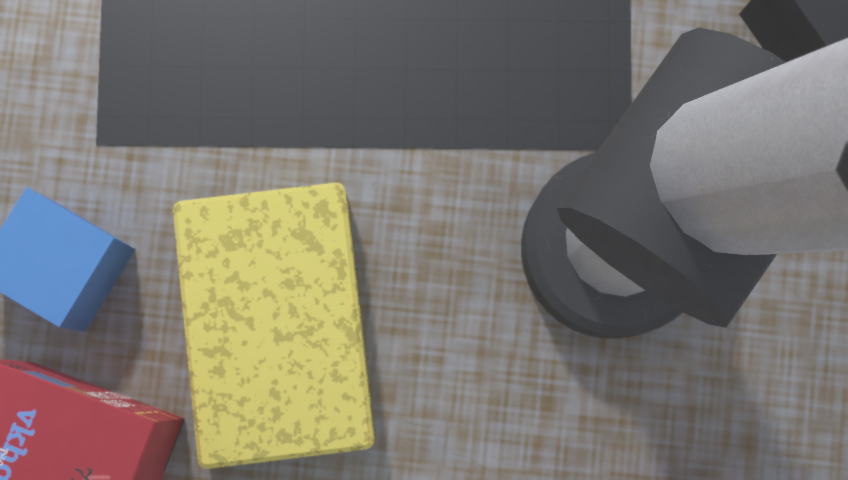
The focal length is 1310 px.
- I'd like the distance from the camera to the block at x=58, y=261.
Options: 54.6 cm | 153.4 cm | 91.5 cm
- 54.6 cm
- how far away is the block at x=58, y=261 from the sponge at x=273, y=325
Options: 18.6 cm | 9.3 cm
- 9.3 cm
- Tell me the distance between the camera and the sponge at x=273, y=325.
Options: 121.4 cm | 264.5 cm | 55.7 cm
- 55.7 cm
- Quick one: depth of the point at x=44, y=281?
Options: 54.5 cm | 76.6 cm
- 54.5 cm
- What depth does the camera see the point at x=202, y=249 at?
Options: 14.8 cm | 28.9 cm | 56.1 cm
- 56.1 cm
